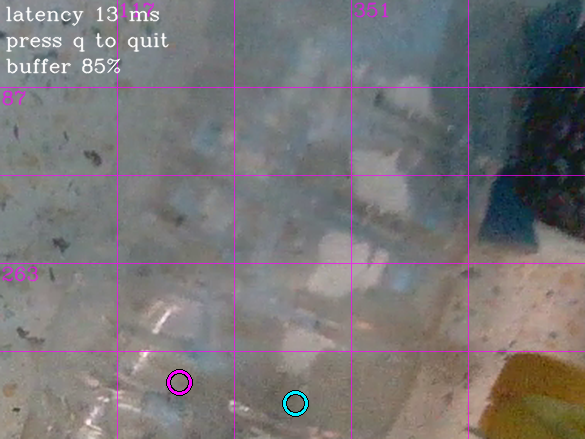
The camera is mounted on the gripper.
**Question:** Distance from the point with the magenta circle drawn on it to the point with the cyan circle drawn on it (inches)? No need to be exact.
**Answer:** 1 inch

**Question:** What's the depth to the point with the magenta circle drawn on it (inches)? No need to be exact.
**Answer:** 5 inches

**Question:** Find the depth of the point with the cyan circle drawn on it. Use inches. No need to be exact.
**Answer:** 5 inches

